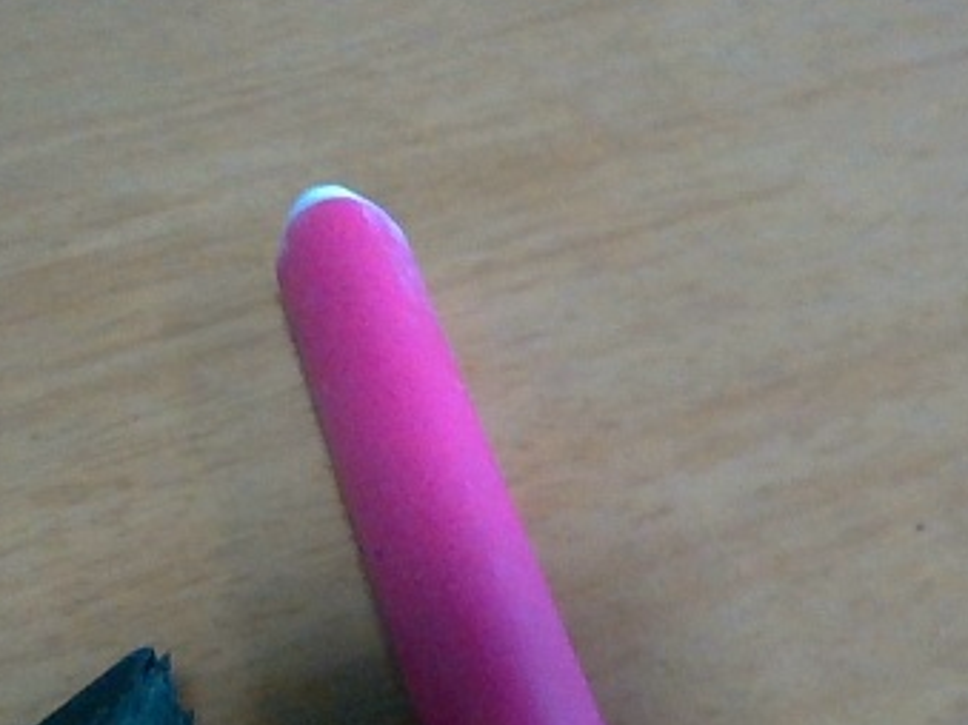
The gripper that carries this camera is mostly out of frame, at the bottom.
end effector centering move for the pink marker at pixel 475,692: left by 1.3 cm, up by 0.5 cm
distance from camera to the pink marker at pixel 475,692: 9.6 cm
